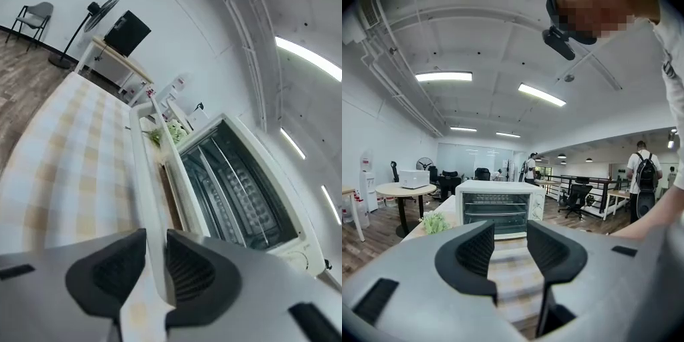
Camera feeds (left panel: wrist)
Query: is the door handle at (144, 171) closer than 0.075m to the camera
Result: no
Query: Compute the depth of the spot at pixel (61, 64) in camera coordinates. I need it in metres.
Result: 1.30m
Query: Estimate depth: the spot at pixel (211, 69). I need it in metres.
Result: 2.72m
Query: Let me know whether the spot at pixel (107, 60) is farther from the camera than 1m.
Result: yes
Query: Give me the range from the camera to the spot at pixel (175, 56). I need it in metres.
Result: 2.27m
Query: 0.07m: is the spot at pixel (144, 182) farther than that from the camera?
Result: yes
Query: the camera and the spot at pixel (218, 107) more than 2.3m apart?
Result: yes
